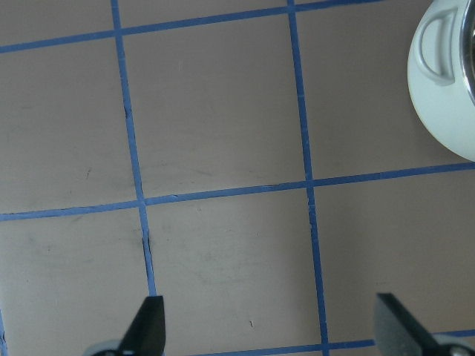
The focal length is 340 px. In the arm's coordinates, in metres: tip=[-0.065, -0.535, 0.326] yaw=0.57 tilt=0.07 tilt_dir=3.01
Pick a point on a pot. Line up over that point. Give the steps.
Pot: at (442, 96)
Where the gripper would land: (260, 205)
Error right in the image ≈ 0.197 m
Error up in the image ≈ 0.131 m
Image right, in the arm's axes = (cos(yaw), sin(yaw)) = (cos(0.57), sin(0.57)) = (0.842, 0.540)
Image up, in the arm's axes = (-sin(yaw), cos(yaw)) = (-0.540, 0.842)
Move = error right × image right + error up × image up = 0.197 × (0.842, 0.540) + 0.131 × (-0.540, 0.842) = (0.095, 0.217) m
New position = tip + move = (-0.065, -0.535) + (0.095, 0.217) = (0.030, -0.318) m
Distance to move = √(0.095² + 0.217²) = 0.237 m
Lined up to begin with (within 0.02 m)? 0.237 ≥ 0.02, so no
